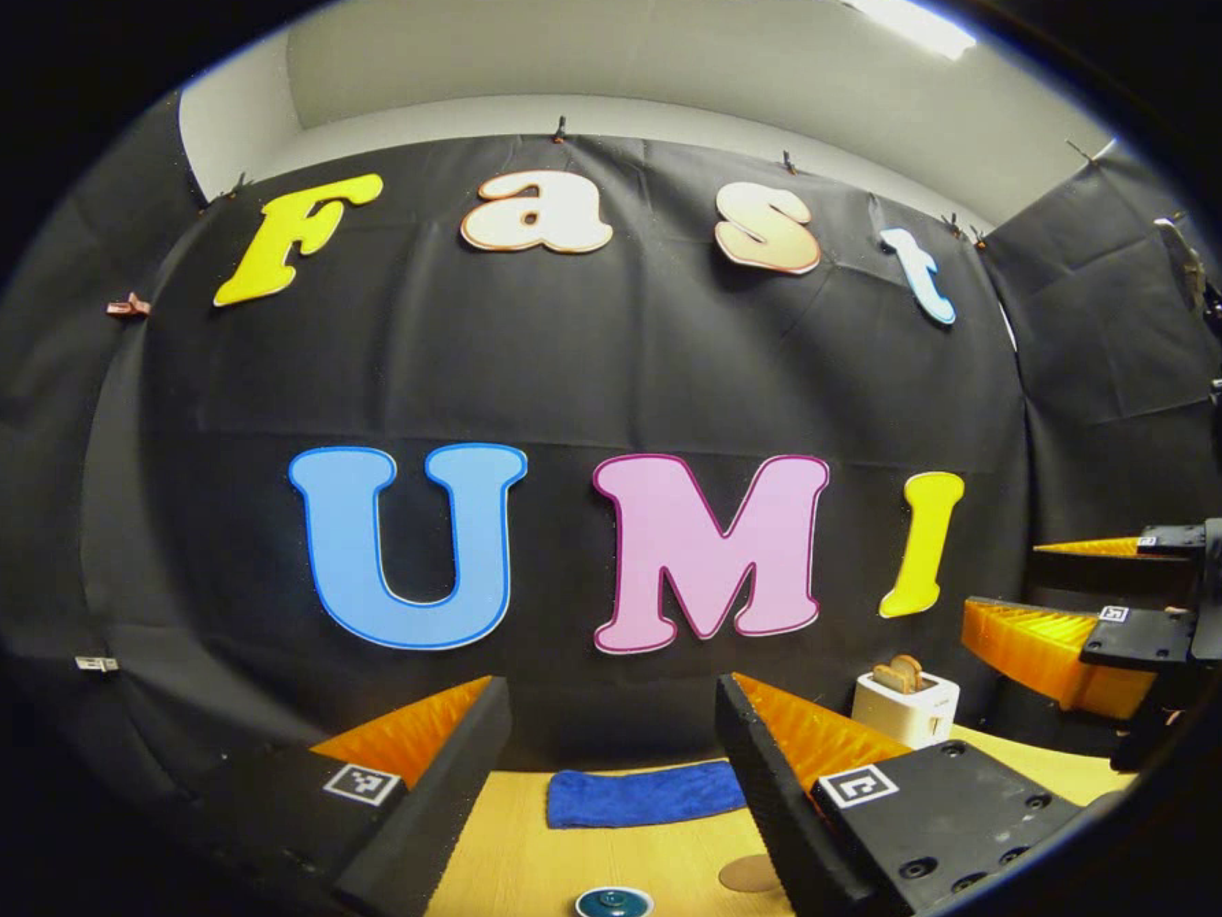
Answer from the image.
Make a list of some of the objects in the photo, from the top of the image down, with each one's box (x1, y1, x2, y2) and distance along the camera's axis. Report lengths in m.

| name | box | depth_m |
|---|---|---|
| blue letter U | [288, 443, 527, 650] | 0.492 |
| pink letter M | [595, 454, 829, 654] | 0.578 |
| yellow letter I | [878, 472, 964, 618] | 0.638 |
| blue towel | [547, 761, 745, 829] | 0.543 |

